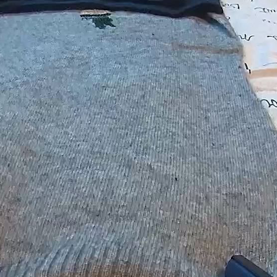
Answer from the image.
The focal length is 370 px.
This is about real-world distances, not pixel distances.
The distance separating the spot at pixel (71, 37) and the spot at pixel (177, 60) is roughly 4 in.
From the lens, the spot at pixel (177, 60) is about 12 in away.
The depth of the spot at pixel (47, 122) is 8 in.
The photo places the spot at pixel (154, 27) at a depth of 14 in.
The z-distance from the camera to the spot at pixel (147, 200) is 7 in.
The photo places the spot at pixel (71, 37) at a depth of 13 in.
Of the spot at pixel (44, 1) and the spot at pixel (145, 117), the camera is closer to the spot at pixel (145, 117).
